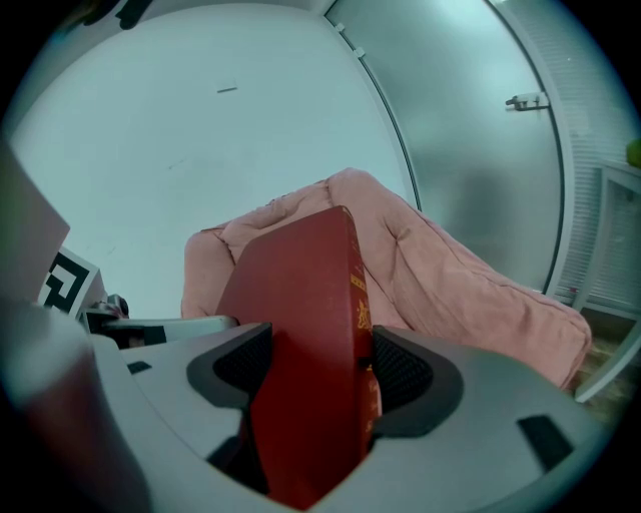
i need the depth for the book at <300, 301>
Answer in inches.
4.0 inches.
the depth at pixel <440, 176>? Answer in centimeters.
71.3 centimeters.
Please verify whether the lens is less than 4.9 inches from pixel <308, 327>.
Yes.
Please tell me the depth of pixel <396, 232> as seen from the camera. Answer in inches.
13.1 inches.
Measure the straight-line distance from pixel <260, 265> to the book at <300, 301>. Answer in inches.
2.2 inches.
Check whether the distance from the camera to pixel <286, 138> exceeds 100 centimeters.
No.
